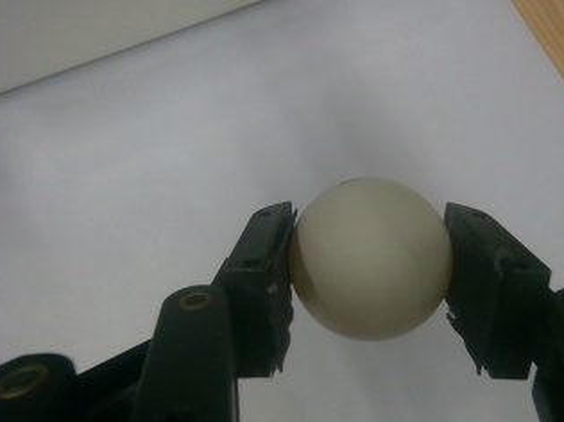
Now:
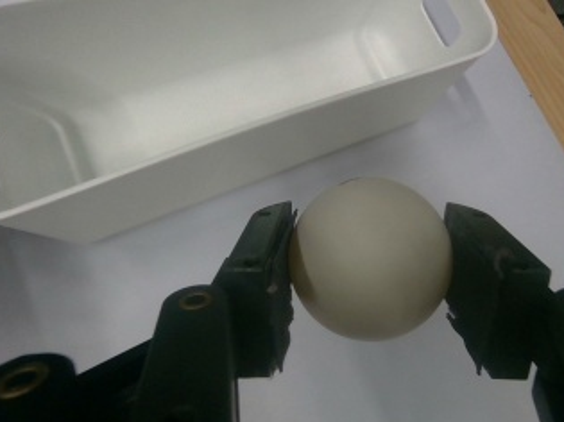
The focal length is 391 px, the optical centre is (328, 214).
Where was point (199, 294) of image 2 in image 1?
on the gripper
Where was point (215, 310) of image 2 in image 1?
on the gripper
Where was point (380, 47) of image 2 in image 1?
out of view
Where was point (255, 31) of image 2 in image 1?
out of view
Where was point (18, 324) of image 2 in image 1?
out of view
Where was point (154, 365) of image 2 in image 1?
on the gripper
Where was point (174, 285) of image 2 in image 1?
[91, 144]
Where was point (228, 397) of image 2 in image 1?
on the gripper
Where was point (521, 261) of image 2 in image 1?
on the gripper
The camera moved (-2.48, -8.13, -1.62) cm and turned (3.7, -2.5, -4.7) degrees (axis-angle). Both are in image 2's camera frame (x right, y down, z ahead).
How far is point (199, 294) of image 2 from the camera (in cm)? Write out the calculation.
Same point in image 1: it moves with the camera, so can't triangulate
Estimated depth ≈ 7.1 cm
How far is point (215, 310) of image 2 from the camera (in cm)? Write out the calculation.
Same point in image 1: it moves with the camera, so can't triangulate
Estimated depth ≈ 6.7 cm
